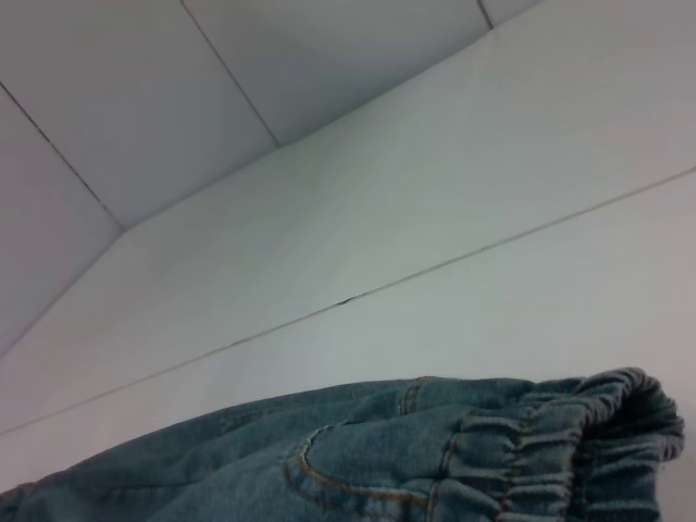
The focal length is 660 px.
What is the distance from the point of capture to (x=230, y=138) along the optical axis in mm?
1106

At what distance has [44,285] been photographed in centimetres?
110.7

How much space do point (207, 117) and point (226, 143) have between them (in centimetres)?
5.1

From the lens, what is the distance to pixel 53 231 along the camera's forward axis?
45.18 inches

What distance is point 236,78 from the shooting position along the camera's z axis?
1.04 m

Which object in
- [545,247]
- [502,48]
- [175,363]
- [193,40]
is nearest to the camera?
[545,247]

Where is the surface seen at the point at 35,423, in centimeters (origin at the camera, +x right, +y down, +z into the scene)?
(-32.8, 16.6, 68.5)

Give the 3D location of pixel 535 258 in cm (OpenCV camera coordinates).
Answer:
(11.2, -0.3, 40.8)

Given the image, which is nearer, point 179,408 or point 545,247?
point 545,247

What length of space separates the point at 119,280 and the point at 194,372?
50.0 centimetres

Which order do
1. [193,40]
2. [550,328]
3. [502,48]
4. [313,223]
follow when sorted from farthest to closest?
[193,40] → [502,48] → [313,223] → [550,328]

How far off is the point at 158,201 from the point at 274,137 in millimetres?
276

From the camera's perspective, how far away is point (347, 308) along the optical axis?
1.632 feet

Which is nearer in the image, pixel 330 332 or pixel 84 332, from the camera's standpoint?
pixel 330 332

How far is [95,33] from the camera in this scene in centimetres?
104.4

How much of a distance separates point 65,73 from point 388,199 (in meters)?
0.73

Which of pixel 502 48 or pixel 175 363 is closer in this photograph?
pixel 175 363

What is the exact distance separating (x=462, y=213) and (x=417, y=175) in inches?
5.45

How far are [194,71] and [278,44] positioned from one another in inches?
5.99

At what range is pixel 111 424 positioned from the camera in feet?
1.87

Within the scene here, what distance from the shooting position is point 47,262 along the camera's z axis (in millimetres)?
1123

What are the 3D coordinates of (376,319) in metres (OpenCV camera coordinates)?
(0.016, 0.039, 0.457)

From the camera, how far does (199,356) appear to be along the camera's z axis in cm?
58.4
